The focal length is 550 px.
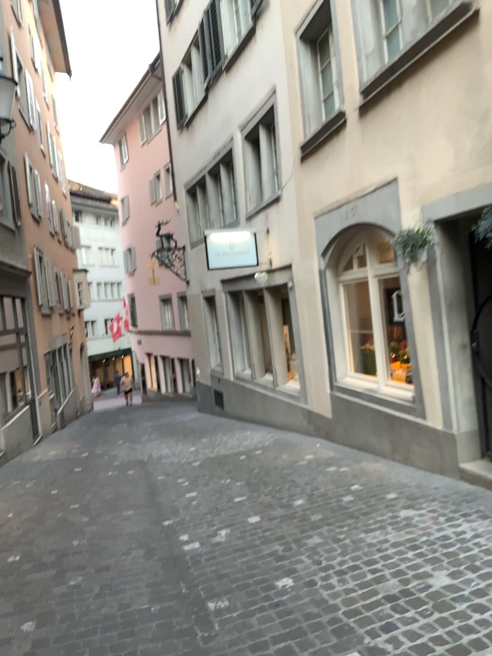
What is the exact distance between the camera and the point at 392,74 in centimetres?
461

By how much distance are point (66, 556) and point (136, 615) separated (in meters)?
1.18

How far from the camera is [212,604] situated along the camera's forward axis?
3078 mm

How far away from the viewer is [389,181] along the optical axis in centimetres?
485

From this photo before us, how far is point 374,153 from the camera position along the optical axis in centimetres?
493

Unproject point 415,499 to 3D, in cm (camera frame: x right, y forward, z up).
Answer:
(128, 418, -132)

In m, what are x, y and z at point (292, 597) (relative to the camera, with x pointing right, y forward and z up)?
(0.25, 3.01, -1.48)

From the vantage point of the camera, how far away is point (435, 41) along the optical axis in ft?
13.6

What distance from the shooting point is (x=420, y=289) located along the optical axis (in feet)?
15.4

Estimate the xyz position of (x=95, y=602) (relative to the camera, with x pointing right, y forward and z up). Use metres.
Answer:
(-0.90, 3.27, -1.64)

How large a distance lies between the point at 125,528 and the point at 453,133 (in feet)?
13.1

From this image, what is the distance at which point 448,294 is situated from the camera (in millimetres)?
4543

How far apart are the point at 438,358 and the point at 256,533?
2.04 metres

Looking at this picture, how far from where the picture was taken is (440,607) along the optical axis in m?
2.68

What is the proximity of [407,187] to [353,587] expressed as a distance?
10.4 ft

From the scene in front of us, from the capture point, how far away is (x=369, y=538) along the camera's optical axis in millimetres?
3609
